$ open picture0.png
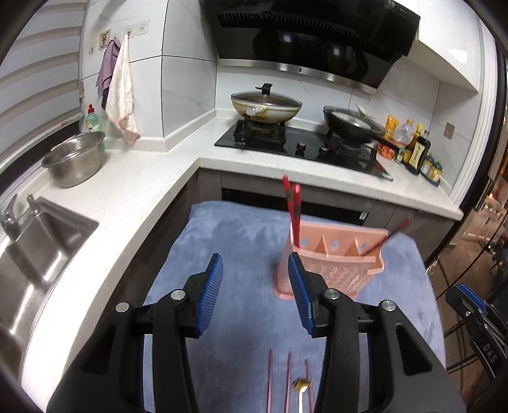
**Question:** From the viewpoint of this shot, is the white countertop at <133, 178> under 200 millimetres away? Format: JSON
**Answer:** {"estimate": false}

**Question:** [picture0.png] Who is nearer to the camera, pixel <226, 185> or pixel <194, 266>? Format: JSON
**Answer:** {"estimate": "pixel <194, 266>"}

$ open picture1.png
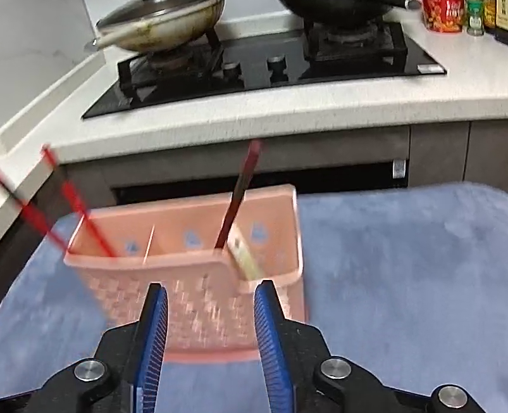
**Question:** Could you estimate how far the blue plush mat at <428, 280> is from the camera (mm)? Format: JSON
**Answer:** {"estimate_mm": 386}

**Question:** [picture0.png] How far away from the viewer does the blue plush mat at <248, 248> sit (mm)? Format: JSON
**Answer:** {"estimate_mm": 427}

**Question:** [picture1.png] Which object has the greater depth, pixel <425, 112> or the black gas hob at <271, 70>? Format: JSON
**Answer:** {"estimate": "black gas hob at <271, 70>"}

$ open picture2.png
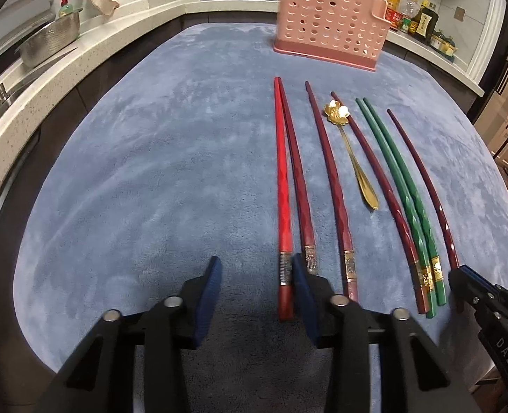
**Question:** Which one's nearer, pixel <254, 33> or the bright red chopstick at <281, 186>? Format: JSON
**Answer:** {"estimate": "bright red chopstick at <281, 186>"}

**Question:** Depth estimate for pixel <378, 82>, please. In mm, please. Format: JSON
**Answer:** {"estimate_mm": 257}

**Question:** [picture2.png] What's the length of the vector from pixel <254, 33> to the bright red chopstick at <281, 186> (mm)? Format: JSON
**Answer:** {"estimate_mm": 385}

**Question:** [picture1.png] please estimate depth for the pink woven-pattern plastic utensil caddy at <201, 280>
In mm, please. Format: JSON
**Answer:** {"estimate_mm": 284}

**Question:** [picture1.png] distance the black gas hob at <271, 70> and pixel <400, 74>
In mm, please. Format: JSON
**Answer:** {"estimate_mm": 254}

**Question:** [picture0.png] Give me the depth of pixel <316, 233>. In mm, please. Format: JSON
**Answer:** {"estimate_mm": 305}

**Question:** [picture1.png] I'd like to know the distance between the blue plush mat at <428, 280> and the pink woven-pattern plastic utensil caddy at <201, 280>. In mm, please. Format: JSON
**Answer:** {"estimate_mm": 250}

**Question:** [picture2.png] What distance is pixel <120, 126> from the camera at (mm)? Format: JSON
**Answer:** {"estimate_mm": 178}

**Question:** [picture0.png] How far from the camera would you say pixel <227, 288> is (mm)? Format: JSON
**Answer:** {"estimate_mm": 345}

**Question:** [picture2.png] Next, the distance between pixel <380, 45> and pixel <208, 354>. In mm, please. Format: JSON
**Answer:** {"estimate_mm": 444}

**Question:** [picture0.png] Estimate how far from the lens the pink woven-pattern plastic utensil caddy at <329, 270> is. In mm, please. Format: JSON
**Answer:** {"estimate_mm": 269}

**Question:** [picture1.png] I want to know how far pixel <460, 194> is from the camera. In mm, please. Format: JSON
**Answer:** {"estimate_mm": 478}

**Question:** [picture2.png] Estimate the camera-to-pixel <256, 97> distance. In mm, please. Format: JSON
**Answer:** {"estimate_mm": 200}

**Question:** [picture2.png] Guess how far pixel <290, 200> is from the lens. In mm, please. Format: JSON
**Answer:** {"estimate_mm": 143}

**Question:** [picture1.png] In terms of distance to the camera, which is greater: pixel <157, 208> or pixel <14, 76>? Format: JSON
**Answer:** {"estimate": "pixel <14, 76>"}

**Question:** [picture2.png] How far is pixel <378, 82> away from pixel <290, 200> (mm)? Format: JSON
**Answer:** {"estimate_mm": 285}

